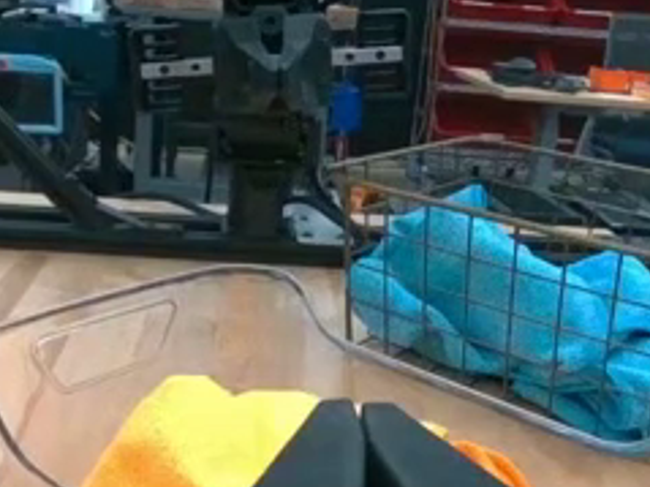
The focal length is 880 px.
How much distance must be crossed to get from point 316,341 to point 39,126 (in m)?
2.20

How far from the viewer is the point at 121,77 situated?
2.67 m

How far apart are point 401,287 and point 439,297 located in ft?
0.09

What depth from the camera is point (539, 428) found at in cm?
51.5

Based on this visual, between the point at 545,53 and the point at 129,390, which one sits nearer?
the point at 129,390

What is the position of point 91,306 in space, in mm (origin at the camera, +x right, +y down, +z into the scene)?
(-170, 46, 630)

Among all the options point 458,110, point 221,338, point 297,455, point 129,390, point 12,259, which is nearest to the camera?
point 297,455

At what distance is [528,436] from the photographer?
507 mm

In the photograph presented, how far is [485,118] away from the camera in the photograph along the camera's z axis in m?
3.53

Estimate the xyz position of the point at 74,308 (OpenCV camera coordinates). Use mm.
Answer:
(-178, 47, 617)

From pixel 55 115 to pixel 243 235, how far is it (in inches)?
79.45

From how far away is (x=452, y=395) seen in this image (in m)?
0.55

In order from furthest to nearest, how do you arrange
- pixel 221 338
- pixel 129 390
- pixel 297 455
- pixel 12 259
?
pixel 12 259, pixel 221 338, pixel 129 390, pixel 297 455

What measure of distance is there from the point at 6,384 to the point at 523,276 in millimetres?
312

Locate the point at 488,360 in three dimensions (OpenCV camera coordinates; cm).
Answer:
(10.0, 7.2, 54.5)

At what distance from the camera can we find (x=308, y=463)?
84 mm

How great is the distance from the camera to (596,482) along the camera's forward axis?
1.525ft

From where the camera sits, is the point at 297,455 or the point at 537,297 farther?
the point at 537,297

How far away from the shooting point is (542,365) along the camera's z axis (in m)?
0.52

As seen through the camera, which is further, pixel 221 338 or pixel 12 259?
pixel 12 259

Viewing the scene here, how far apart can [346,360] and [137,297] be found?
0.17 meters

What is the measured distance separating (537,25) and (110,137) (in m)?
1.91

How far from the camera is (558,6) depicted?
3.75 m
